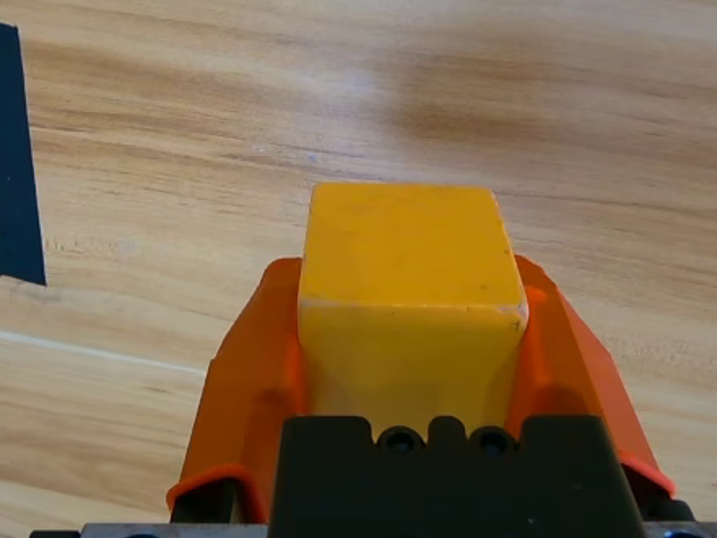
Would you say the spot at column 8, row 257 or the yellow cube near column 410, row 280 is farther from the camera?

the spot at column 8, row 257

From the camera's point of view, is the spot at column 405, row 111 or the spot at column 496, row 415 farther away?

the spot at column 405, row 111

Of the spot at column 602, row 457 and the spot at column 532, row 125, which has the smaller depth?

the spot at column 602, row 457

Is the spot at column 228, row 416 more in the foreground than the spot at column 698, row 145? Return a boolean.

true

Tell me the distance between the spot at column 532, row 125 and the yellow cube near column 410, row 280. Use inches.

4.2 inches

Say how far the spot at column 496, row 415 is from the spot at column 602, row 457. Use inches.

1.9 inches

